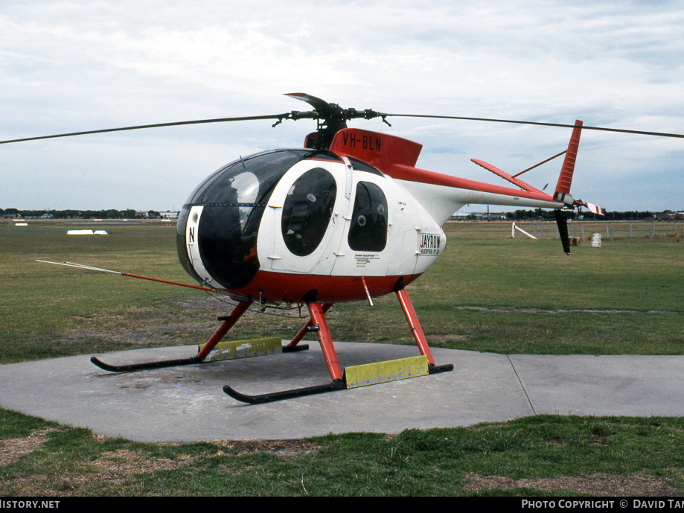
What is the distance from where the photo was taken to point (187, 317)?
13.6 metres

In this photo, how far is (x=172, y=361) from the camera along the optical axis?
28.4ft

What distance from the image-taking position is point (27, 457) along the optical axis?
16.5 ft

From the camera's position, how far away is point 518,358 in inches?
353

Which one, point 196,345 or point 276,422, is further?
point 196,345

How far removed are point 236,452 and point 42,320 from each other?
924cm

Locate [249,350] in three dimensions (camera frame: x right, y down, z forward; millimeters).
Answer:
(-1383, 1405, 9456)

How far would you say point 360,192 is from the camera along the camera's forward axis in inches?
311

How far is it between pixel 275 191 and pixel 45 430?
332 centimetres

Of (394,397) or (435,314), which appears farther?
(435,314)

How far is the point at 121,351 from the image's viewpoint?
383 inches

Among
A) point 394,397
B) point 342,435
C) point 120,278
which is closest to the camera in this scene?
point 342,435

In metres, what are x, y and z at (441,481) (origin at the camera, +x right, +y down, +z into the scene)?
(0.72, 1.62, 4.56)

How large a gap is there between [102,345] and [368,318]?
5485 mm

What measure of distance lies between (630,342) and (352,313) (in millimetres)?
5902

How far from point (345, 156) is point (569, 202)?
496 centimetres

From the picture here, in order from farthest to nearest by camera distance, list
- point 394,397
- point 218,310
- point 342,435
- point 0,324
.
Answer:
point 218,310 > point 0,324 > point 394,397 > point 342,435

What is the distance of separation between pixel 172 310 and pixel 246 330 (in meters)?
3.21

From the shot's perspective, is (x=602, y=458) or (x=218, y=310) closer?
(x=602, y=458)

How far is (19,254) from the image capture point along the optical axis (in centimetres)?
3412

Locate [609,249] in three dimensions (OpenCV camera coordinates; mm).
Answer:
(14960, -376, 35286)

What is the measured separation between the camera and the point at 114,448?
207 inches

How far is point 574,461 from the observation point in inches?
193
